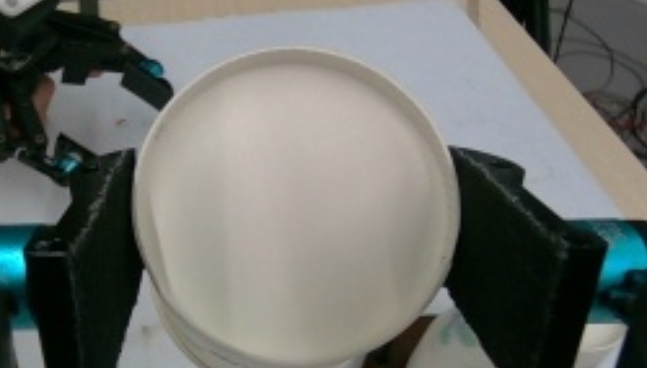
Is the distance from the camera to the spot at (x=474, y=97) greater than the distance to the spot at (x=317, y=99)? Format: JSON
Answer:
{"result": true}
Let me know the depth of the spot at (x=490, y=309). Use cm. Format: JSON
Answer:
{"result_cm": 9.8}
How far back from the lens is the paper cup @ (x=293, y=224), in cm? Format: JSON
Answer:
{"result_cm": 10.3}
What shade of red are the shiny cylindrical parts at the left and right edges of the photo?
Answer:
They're teal blue, not red.
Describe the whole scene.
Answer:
Two black gripper jaws hold a round white object, which looks like a cup, above a table with a pale surface and a light wood border. Part of another white cup-like object shows at the bottom right. A black mechanical arm with teal parts is at the upper left, and dark cables are visible at the upper right.
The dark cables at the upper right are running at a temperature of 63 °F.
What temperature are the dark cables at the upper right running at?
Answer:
They are running at 63 °F.
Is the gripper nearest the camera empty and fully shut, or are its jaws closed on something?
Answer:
Its jaws are closed on a round white object and held apart by it.
